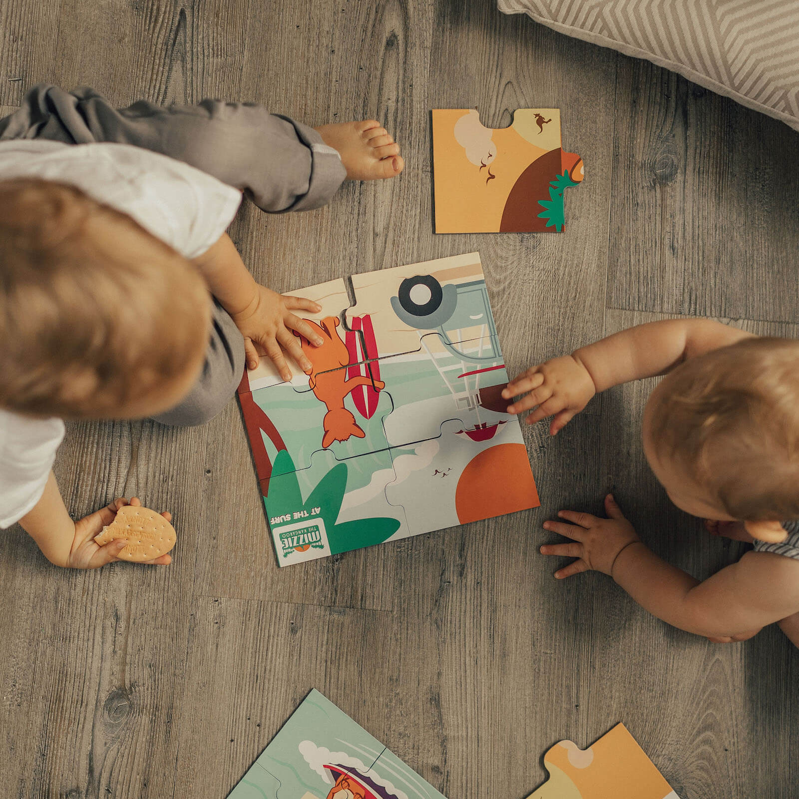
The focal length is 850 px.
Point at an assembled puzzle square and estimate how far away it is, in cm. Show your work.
Pixel: (387, 415)
Edges: (284, 564), (483, 279)
Apparent span = sqrt((483 - 284)^2 + (564 - 279)^2) = 348 px
Real span ≈ 34.1 cm
Distance from the camera = focal length * real span / apparent span = 850 * 34.1 / 348 = 83.3 cm
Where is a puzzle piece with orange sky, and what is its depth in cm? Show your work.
Pixel: (501, 174)
Edges: (434, 172), (583, 174)
Apparent span = sqrt((583 - 434)^2 + (174 - 172)^2) = 149 px
Real span ≈ 14.8 cm
Distance from the camera = focal length * real span / apparent span = 850 * 14.8 / 149 = 84.4 cm
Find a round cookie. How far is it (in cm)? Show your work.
Pixel: (139, 534)
Edges: (103, 528), (175, 539)
Apparent span = sqrt((175 - 103)^2 + (539 - 528)^2) = 73 px
Real span ≈ 7.0 cm
Distance from the camera = focal length * real span / apparent span = 850 * 7.0 / 73 = 81.5 cm
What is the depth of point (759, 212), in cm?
87.0
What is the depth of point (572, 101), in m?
0.864
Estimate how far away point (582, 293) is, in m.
0.860
